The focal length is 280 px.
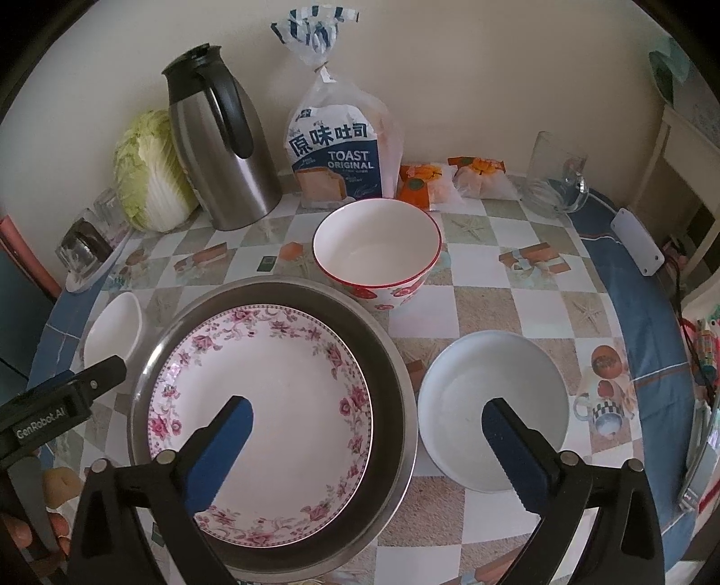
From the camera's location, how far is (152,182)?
0.911ft

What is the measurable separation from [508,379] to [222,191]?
1.284 ft

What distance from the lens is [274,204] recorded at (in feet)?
1.224

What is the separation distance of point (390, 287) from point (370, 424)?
0.101m

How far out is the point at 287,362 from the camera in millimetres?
211

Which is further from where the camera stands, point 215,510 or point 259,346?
point 259,346

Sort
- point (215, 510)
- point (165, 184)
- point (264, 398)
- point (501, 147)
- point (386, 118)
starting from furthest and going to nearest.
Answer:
point (501, 147) → point (165, 184) → point (386, 118) → point (264, 398) → point (215, 510)

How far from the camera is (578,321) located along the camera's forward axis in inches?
9.38

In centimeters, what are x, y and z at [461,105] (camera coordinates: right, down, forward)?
(15.0, -33.1, 31.8)

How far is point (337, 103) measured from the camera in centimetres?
23.5

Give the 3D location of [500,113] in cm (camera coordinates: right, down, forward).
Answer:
(21.7, -32.7, 31.5)

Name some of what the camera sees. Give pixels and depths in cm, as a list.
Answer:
- table (495,306): 25.8 cm
- floral plate (270,387): 20.6 cm
- steel basin (387,356): 17.9 cm
- red-rimmed bowl (376,252): 28.4 cm
- plain white dish (465,398): 19.3 cm

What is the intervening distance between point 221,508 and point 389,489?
4.86 inches

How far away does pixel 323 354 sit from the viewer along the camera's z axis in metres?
0.201

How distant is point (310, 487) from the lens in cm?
15.9

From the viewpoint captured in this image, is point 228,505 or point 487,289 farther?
point 487,289

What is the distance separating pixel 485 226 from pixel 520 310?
0.129 m

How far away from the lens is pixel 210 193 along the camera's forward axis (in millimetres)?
307
